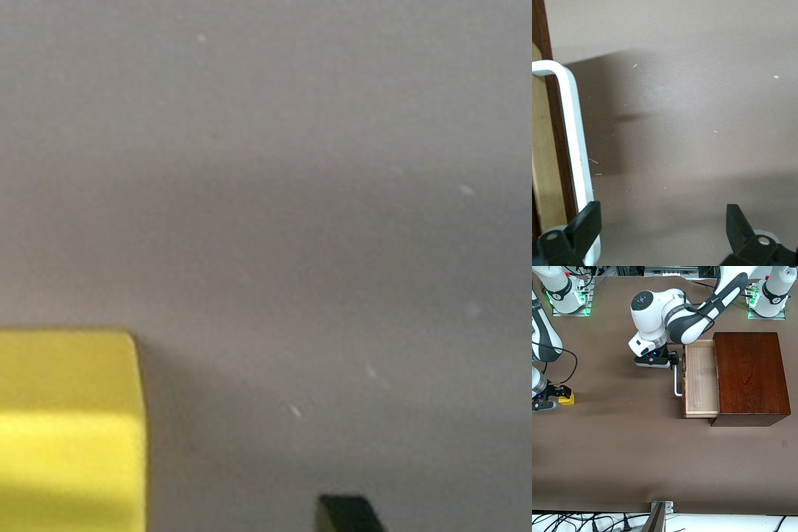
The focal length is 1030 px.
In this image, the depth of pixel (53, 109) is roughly 21.6 centimetres.
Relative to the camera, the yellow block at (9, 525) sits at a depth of 18.9 centimetres.
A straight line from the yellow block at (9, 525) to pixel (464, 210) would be 11.7 centimetres long.
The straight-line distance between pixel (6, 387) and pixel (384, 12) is 11.1 centimetres.
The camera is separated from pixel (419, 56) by 22.4 centimetres.
